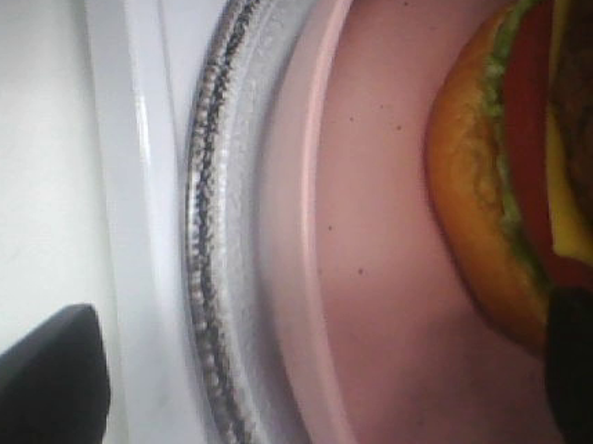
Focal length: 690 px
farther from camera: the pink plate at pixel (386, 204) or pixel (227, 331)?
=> the pink plate at pixel (386, 204)
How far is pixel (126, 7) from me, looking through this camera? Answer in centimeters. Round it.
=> 15 centimeters
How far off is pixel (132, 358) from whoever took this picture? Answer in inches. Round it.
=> 6 inches
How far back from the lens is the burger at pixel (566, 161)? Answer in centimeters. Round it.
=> 15 centimeters
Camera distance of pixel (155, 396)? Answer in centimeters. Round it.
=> 15 centimeters
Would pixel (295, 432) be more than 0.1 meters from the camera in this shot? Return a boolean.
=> true
